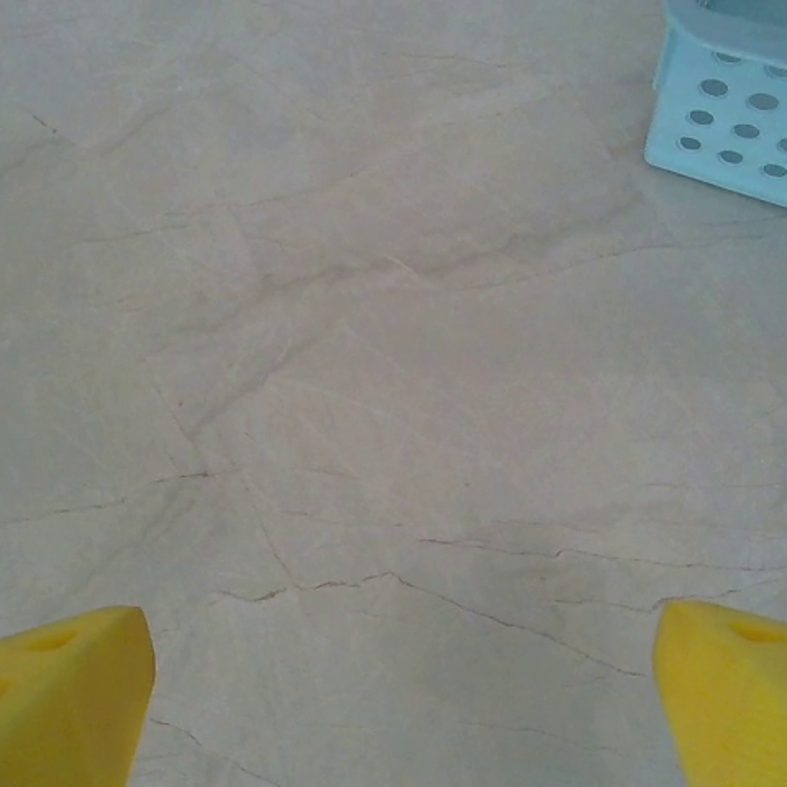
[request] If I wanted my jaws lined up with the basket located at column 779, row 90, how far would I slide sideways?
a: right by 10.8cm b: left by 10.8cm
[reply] a
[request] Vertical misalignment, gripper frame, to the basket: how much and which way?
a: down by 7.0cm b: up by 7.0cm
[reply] b
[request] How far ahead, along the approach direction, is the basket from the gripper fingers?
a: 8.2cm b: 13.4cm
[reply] b
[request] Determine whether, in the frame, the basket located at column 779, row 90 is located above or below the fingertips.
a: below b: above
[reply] b
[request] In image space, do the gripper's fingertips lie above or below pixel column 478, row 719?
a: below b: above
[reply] b
